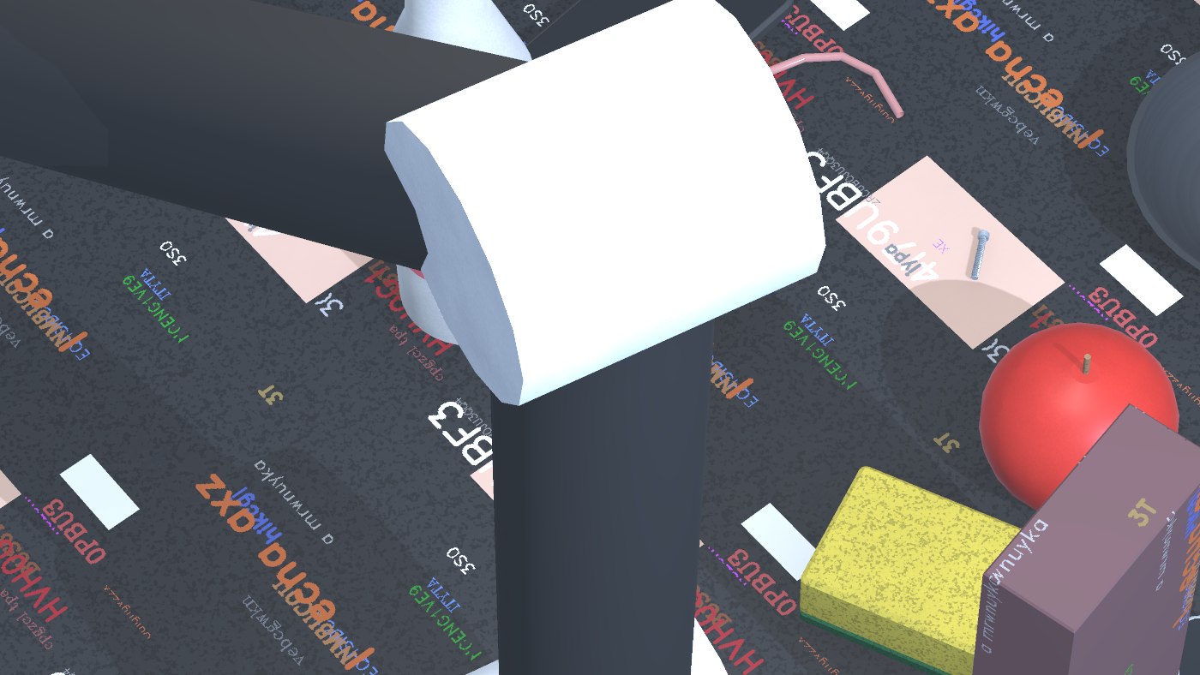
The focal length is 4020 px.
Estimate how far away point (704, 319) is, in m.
1.04
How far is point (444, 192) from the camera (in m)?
1.01
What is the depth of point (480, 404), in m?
1.59
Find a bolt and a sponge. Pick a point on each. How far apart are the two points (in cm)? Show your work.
Bolt: at (980, 253), depth ≈ 162.0 cm
Sponge: at (903, 573), depth ≈ 150.7 cm
Offset across the image ≈ 12.9 cm
Depth offset = 162.0 - 150.7 = 11.3 cm
Total distance = sqrt(offset across the image^2 + depth offset^2) = sqrt(12.9^2 + 11.3^2) = 17.1 cm
